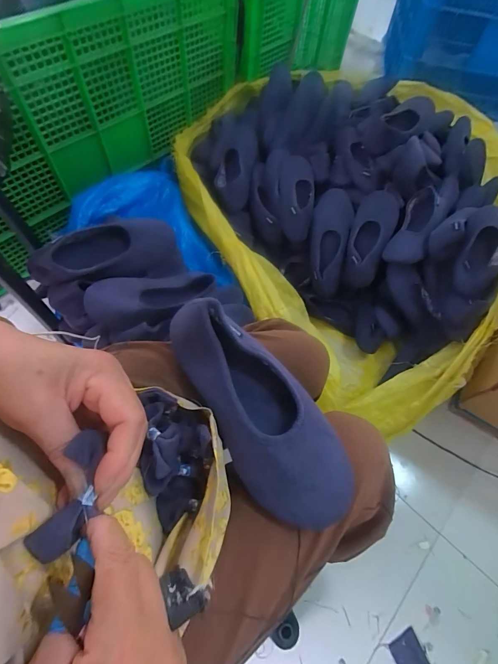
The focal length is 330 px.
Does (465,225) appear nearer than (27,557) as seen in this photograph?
No

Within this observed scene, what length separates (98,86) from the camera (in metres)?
0.777

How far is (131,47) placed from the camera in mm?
777

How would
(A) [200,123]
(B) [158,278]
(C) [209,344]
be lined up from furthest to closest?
(A) [200,123] → (B) [158,278] → (C) [209,344]

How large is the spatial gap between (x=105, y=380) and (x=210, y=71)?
111.6 centimetres

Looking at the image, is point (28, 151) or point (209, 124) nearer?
point (28, 151)

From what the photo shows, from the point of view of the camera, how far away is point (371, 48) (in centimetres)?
191.4

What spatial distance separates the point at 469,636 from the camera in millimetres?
675

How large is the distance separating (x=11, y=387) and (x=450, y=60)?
6.477 feet

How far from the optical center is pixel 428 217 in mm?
918

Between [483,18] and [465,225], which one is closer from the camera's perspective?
[465,225]

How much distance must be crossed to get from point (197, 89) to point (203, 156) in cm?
17.5

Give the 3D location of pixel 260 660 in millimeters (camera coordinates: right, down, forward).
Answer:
(21, 617, 632)

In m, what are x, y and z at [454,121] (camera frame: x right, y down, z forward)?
(0.750, -0.770, 1.212)

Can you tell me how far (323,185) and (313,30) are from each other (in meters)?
0.888

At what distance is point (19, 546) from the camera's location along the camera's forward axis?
184mm

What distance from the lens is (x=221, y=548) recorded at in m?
0.299

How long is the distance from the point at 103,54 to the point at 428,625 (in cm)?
139.1

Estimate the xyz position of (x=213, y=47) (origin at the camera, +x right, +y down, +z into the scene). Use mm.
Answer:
(-100, -805, 941)

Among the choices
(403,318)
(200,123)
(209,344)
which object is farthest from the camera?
(200,123)

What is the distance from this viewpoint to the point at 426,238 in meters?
0.838

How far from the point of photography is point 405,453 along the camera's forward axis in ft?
2.655

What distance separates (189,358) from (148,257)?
0.360m
